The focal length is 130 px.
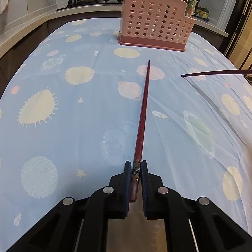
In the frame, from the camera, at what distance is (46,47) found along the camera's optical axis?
264mm

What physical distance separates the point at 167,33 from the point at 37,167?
1.187ft

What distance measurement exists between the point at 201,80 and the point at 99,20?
0.446 m

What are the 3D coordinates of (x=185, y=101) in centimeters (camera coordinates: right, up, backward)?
(9.0, 3.7, -18.3)

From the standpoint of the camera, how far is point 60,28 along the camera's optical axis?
0.368 meters

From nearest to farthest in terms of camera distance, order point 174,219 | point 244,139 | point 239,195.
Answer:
point 174,219, point 239,195, point 244,139

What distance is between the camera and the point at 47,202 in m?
0.097

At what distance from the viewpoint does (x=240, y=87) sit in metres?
0.249

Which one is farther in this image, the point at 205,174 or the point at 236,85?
the point at 236,85

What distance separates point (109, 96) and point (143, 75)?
0.076 metres

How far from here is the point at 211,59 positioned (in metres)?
0.309

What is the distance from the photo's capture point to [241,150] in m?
0.144

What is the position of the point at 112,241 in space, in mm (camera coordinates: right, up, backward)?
(-15, -102, -84)

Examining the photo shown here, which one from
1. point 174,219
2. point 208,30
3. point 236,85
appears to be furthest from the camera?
point 208,30

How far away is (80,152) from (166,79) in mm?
175

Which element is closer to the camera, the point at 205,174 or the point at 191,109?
the point at 205,174

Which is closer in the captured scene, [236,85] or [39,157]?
[39,157]

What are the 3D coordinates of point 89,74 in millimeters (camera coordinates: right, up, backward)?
(-60, 83, -198)

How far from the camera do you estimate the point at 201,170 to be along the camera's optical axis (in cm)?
12.7

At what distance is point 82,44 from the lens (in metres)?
0.266

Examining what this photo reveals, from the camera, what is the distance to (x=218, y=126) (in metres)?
0.165

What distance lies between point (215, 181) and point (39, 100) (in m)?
0.255

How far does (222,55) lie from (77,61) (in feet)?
1.732
